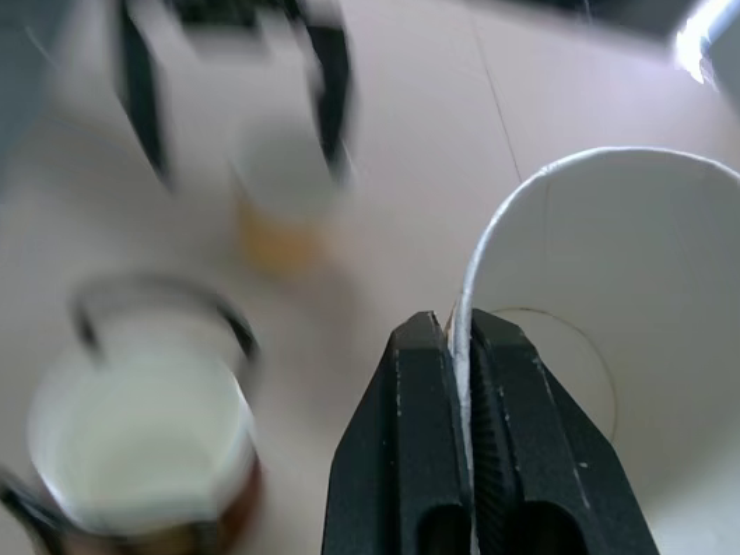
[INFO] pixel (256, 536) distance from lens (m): 0.279
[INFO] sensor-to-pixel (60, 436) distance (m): 0.214
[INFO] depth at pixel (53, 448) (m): 0.209
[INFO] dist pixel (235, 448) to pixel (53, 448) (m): 0.066
